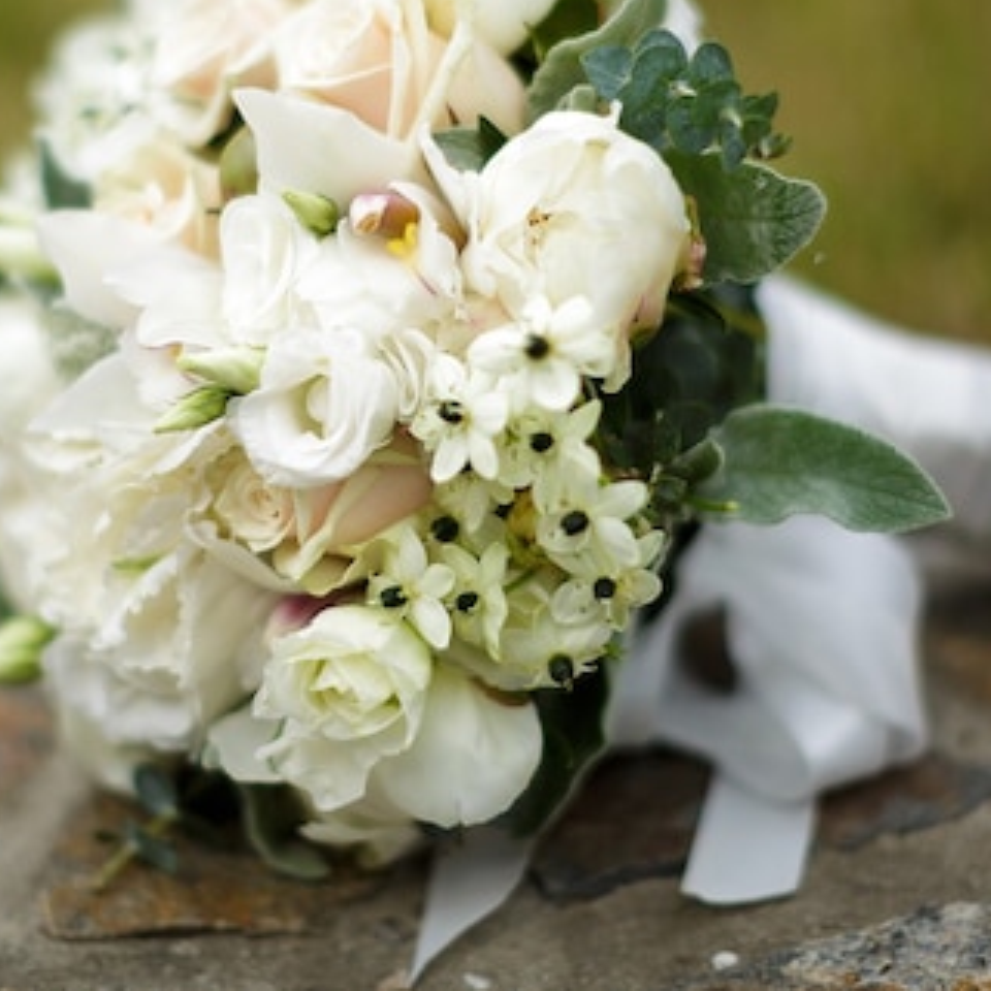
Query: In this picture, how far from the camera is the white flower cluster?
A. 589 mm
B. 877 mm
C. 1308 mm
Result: A
